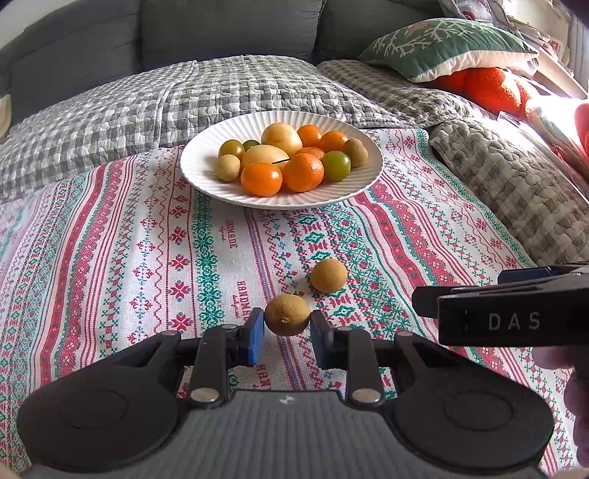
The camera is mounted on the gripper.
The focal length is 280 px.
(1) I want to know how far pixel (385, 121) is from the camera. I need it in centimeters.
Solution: 34.9 centimeters
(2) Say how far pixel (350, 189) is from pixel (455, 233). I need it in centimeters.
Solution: 12.1 centimeters
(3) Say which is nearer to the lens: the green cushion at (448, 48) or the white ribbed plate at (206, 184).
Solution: the white ribbed plate
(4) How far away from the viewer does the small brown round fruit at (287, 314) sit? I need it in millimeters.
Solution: 145 millimeters
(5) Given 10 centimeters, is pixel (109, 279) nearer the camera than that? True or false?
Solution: false
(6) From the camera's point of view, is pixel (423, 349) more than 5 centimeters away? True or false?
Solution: true
